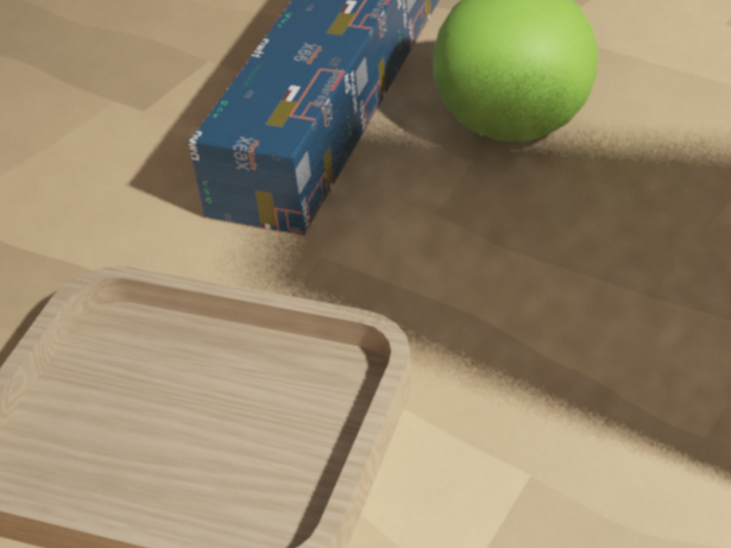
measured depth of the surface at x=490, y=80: 0.519 m.
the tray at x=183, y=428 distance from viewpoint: 0.449 m.
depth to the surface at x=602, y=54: 0.606 m.
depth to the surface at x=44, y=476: 0.438 m.
